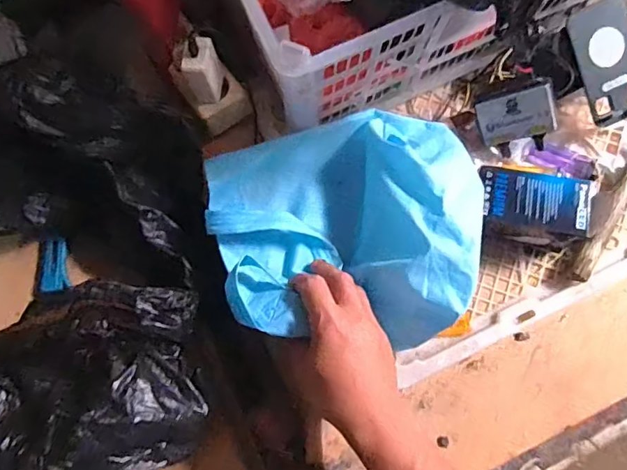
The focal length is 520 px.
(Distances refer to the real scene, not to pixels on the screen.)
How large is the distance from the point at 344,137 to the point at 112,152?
22.7 cm

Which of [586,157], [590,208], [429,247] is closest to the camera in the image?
[429,247]

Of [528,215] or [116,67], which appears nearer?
[528,215]

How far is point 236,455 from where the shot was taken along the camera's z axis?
0.53 metres

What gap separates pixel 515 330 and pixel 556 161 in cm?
19.1

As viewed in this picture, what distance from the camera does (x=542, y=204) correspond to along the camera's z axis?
0.49 meters

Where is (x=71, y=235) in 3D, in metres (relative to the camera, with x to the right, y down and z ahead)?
(-0.269, 0.000, 0.599)

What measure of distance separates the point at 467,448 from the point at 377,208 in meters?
0.25

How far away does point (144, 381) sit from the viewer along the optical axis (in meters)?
0.45

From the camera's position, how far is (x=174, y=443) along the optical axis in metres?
0.47

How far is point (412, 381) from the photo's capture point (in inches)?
20.32

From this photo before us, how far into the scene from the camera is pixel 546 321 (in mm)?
529

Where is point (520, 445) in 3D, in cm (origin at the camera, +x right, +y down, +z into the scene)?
(20.6, 21.0, 50.7)

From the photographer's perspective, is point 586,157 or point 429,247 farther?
point 586,157

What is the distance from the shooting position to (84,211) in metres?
0.55

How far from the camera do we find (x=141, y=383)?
44.3cm

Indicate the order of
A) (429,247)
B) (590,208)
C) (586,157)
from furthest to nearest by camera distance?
(586,157) → (590,208) → (429,247)

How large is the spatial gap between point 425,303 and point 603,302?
0.22 meters

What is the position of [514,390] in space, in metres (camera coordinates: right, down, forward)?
(0.204, 0.158, 0.519)

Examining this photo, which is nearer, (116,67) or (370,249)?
(370,249)

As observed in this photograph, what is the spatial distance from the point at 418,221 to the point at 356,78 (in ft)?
0.47

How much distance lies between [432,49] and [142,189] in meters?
0.32

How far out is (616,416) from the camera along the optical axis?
1.750 ft
